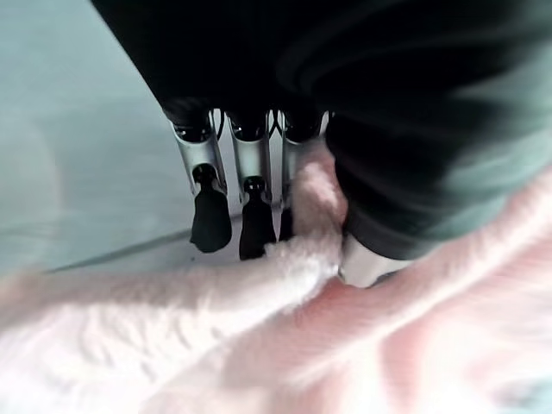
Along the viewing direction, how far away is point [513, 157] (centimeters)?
6.5 cm from the camera.

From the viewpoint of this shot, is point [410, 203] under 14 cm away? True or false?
True

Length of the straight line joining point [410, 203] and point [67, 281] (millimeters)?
About 142 mm.

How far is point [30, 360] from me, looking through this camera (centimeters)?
About 10.8 cm.

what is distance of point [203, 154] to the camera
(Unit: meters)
Looks like 0.131 m.

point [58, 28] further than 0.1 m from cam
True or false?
True

